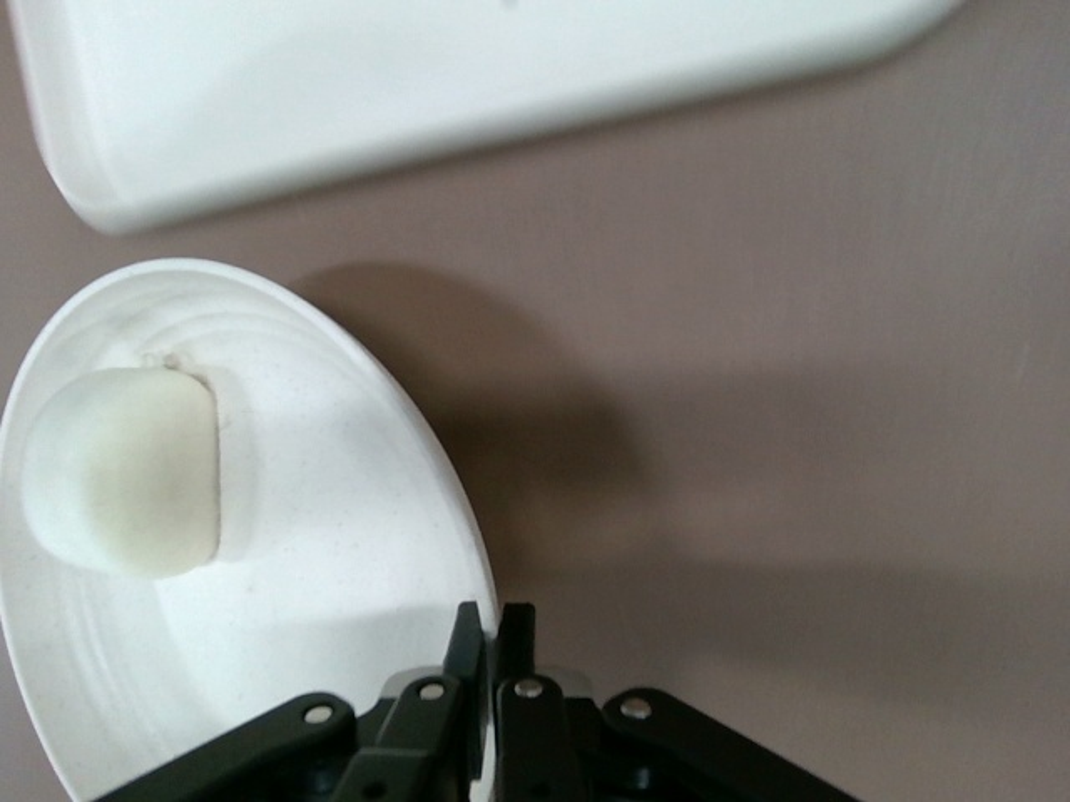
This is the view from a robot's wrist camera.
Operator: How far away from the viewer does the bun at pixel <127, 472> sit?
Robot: Roughly 19.7 centimetres
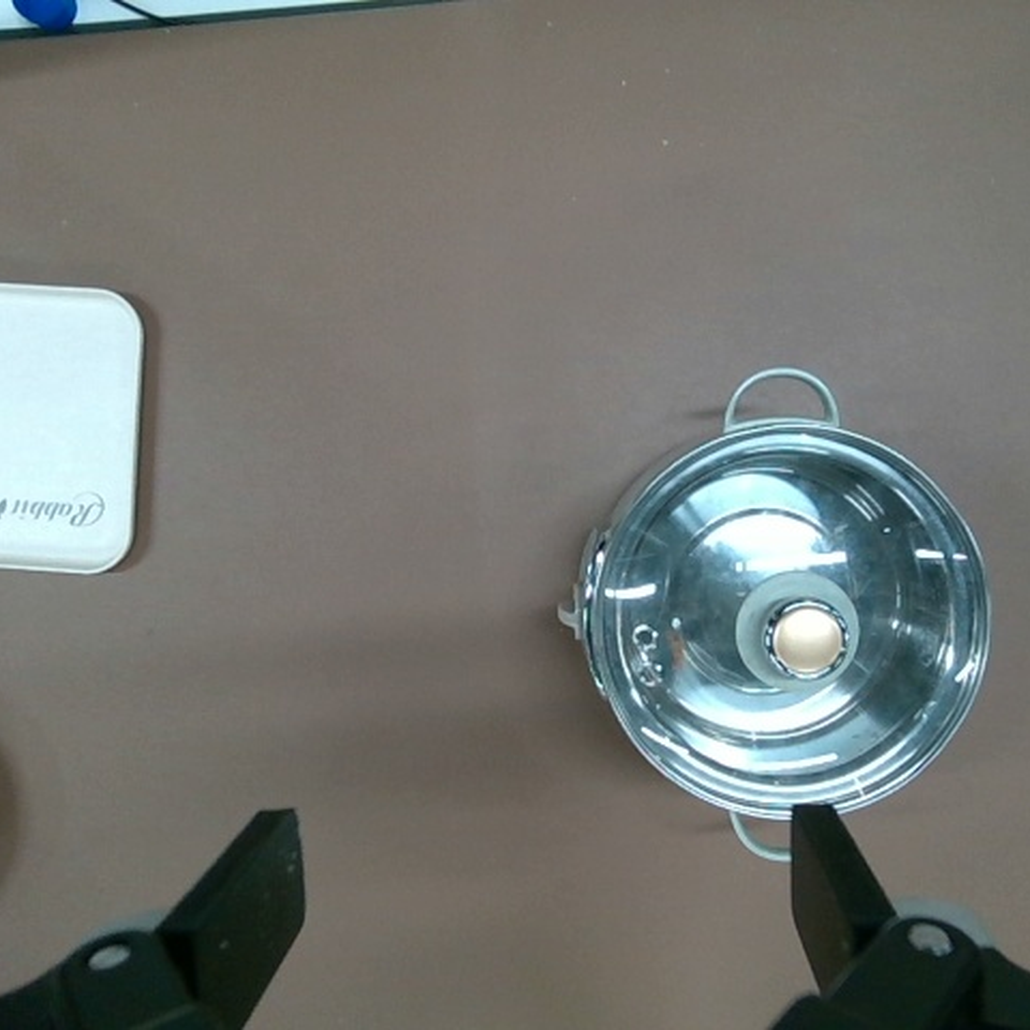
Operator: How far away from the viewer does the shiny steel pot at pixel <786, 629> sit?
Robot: Roughly 45.7 centimetres
